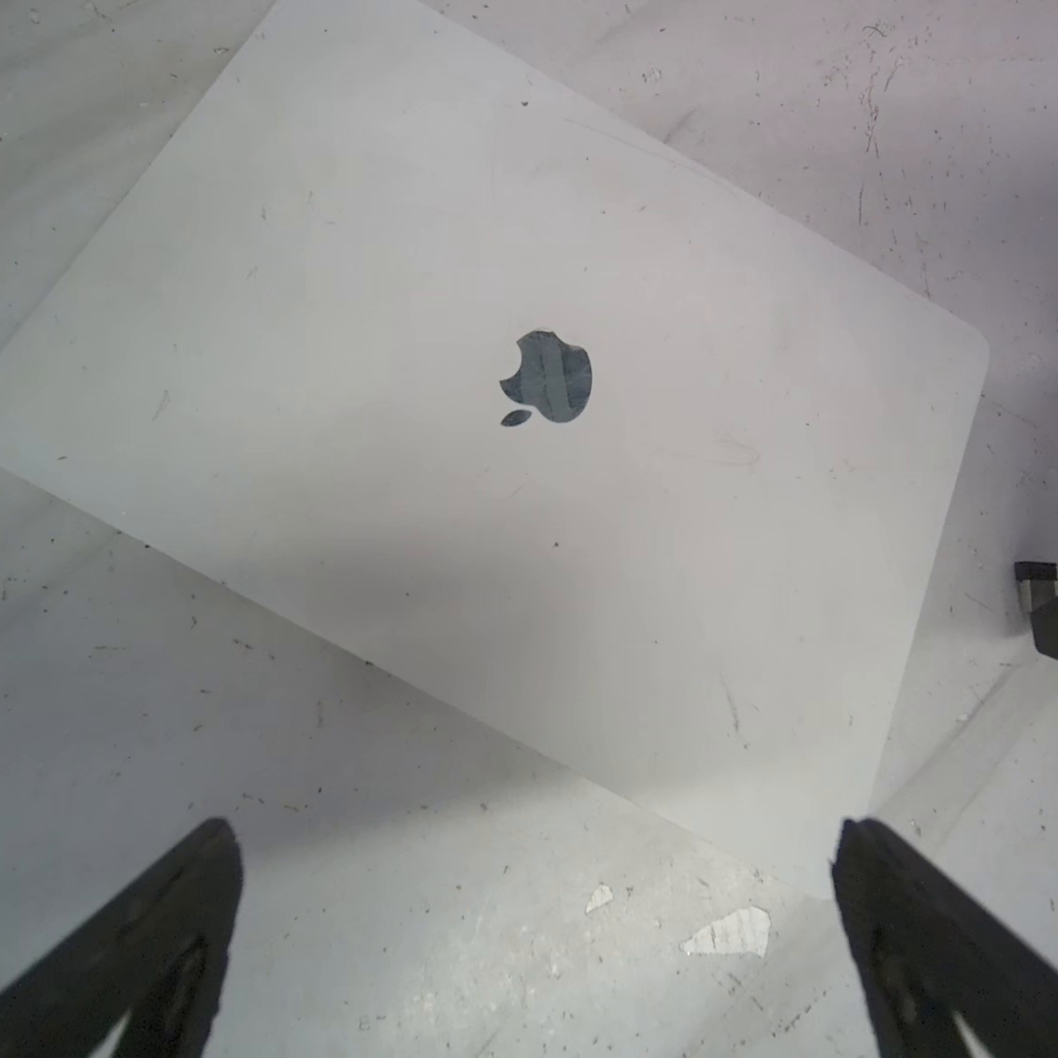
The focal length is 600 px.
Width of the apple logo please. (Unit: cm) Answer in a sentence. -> The true width of the apple logo is 2.7 centimeters.
